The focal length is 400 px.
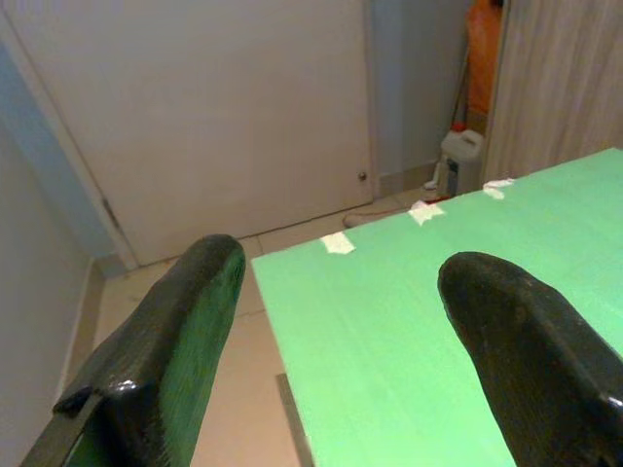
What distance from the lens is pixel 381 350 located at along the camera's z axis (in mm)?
369

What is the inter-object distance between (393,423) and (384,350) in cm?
7.1

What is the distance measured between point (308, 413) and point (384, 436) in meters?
0.065

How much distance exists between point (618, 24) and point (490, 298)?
894mm

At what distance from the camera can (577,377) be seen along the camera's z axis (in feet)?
0.190

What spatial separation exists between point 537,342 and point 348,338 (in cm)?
33.1

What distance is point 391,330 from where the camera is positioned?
0.386 meters

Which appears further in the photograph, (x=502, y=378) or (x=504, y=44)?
(x=504, y=44)

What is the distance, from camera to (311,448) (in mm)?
304

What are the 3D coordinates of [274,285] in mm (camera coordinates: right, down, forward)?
(-45, 59, 464)

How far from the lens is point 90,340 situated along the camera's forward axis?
1.048 m

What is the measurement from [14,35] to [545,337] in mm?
1164

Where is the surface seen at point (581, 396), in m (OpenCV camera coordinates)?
(0.040, 0.024, 0.057)

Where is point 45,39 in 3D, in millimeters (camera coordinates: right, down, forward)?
(-609, -449, 882)

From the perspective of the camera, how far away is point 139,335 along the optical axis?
0.062 meters

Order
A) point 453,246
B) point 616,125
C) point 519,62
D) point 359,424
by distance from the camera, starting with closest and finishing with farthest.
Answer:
1. point 359,424
2. point 453,246
3. point 616,125
4. point 519,62

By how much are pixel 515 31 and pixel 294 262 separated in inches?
31.56

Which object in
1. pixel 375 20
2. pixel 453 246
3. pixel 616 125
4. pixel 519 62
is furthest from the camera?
pixel 375 20

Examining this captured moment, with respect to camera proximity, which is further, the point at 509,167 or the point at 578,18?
the point at 509,167

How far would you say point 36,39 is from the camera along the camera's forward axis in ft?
2.882

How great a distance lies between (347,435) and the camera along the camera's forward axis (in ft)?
1.013

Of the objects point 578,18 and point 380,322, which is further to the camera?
point 578,18

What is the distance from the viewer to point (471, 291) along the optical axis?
8.8 cm
